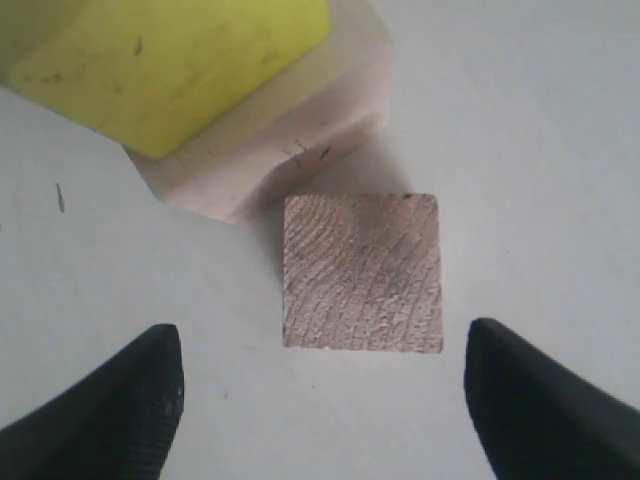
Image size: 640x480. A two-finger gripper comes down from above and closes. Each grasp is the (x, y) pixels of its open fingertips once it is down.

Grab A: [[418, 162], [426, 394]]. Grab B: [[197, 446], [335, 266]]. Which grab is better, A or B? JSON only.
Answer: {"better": "A", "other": "finger_hits_object"}

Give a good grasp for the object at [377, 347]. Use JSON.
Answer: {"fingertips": [[298, 367], [440, 192]]}

